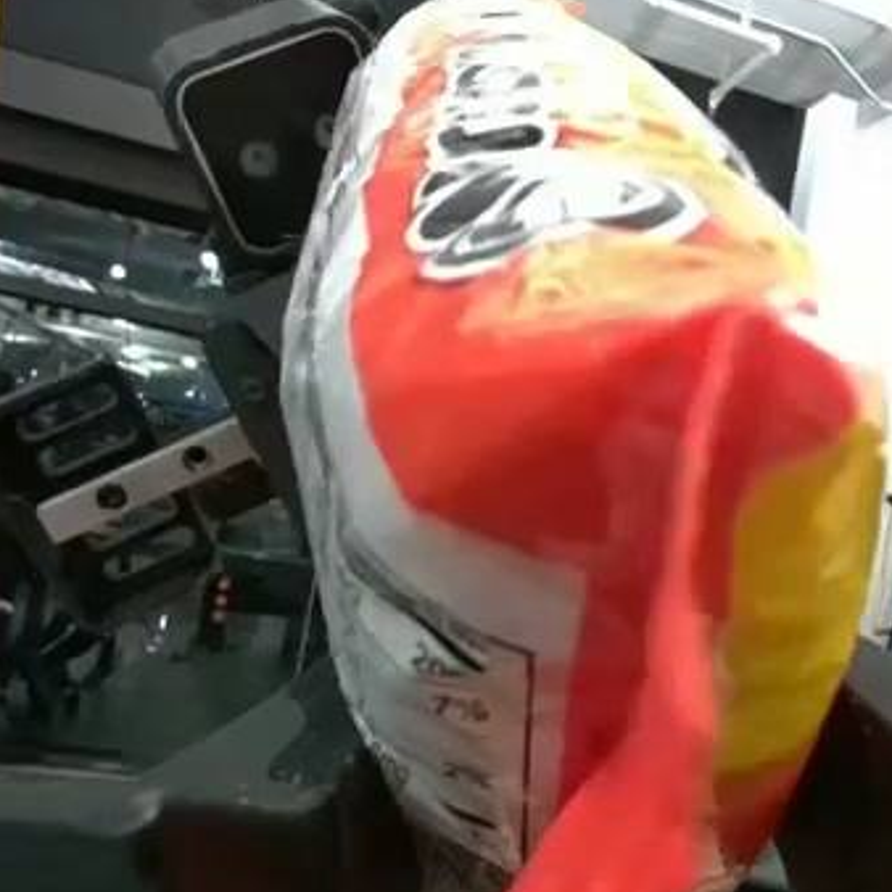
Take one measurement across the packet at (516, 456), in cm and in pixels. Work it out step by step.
True size ≈ 4.3 cm
Edges: (294, 456), (882, 456)
Size in the image = 882 − 294 = 588 px
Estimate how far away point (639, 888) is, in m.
0.059
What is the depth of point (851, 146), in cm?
322.5
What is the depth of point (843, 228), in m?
3.202
